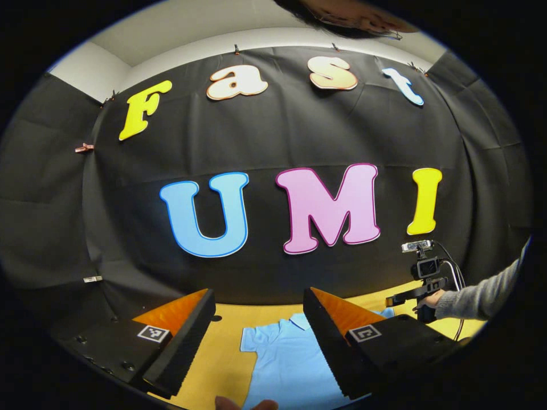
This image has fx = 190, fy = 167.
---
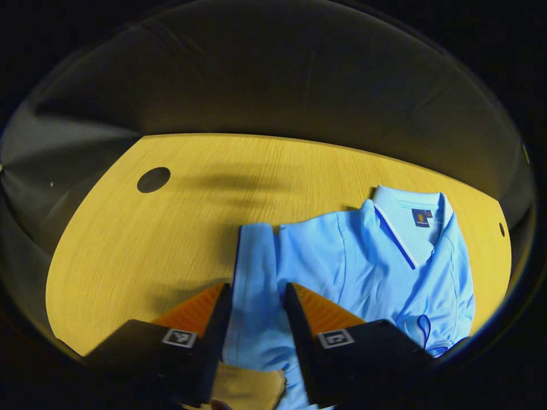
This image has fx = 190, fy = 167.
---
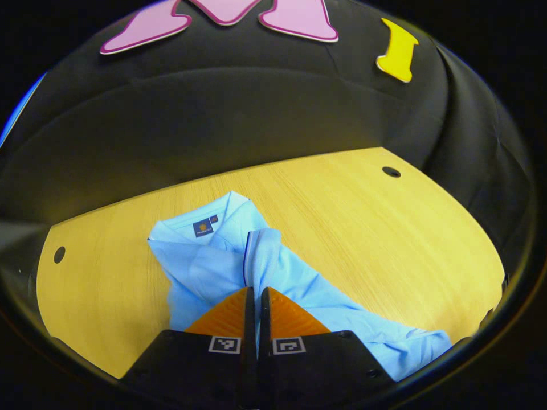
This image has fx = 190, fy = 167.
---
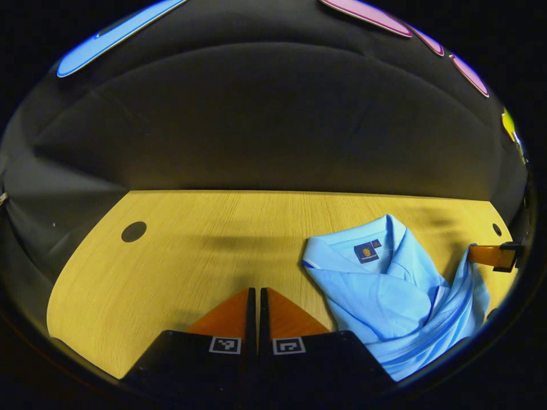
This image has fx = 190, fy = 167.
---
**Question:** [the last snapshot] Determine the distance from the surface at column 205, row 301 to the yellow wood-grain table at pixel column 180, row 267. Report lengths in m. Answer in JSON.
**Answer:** {"estimate_m": 0.062}

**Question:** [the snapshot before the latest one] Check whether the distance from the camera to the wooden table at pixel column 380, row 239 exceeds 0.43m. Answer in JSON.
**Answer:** {"estimate": false}

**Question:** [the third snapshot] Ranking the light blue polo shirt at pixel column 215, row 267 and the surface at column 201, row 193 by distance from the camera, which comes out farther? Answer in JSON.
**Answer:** {"estimate": "surface at column 201, row 193"}

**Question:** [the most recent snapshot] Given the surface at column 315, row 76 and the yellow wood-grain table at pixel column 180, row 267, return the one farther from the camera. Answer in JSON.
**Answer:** {"estimate": "yellow wood-grain table at pixel column 180, row 267"}

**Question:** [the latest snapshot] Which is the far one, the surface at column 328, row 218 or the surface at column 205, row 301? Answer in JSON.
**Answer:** {"estimate": "surface at column 328, row 218"}

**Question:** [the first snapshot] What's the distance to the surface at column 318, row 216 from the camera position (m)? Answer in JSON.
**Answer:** {"estimate_m": 0.613}

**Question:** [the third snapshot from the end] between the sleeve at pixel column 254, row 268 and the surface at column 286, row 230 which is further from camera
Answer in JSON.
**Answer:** {"estimate": "surface at column 286, row 230"}

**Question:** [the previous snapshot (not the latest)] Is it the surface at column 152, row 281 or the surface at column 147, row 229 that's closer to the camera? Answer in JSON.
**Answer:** {"estimate": "surface at column 152, row 281"}

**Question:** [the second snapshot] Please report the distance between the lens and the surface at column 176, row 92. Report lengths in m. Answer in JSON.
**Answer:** {"estimate_m": 0.179}

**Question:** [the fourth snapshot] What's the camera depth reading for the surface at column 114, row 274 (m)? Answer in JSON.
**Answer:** {"estimate_m": 0.164}

